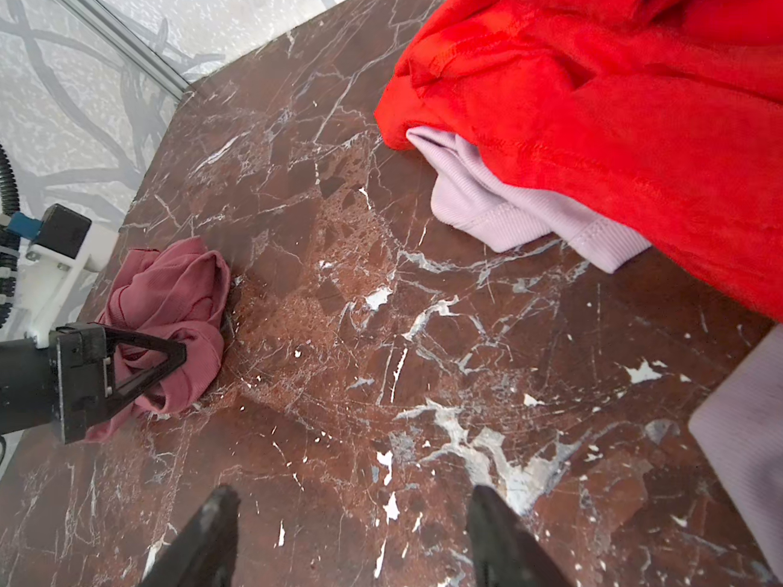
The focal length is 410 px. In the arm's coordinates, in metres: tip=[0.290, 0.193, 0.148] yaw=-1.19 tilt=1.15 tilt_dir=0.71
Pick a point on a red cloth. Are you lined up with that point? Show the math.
Red cloth: at (697, 76)
Going straight down, the gripper lands at: (521, 526)
Offset right in the image ≈ 0.109 m
Offset up in the image ≈ 0.109 m
Image right, in the arm's axes = (cos(yaw), sin(yaw)) = (cos(-1.19), sin(-1.19)) = (0.372, -0.928)
Image up, in the arm's axes = (-sin(yaw), cos(yaw)) = (0.928, 0.372)
Move = offset right × image right + offset up × image up = 0.109 × (0.372, -0.928) + 0.109 × (0.928, 0.372) = (0.142, -0.061) m
Target = tip + move = (0.290, 0.193) + (0.142, -0.061) = (0.432, 0.132) m
Length of the move = √(0.142² + (-0.061)²) = 0.155 m
Lined up (within 0.02 m)? 0.155 ≥ 0.02, so no
